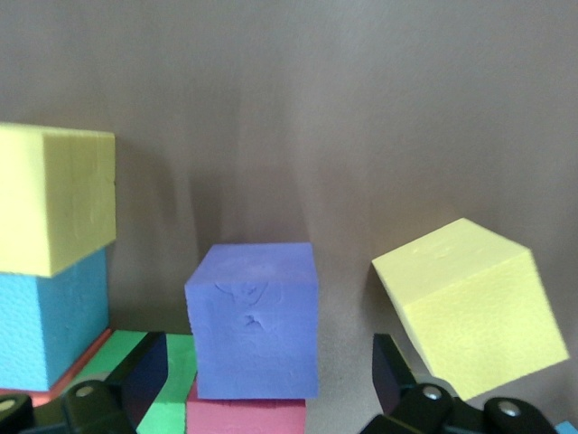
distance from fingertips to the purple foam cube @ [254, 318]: 26 millimetres.
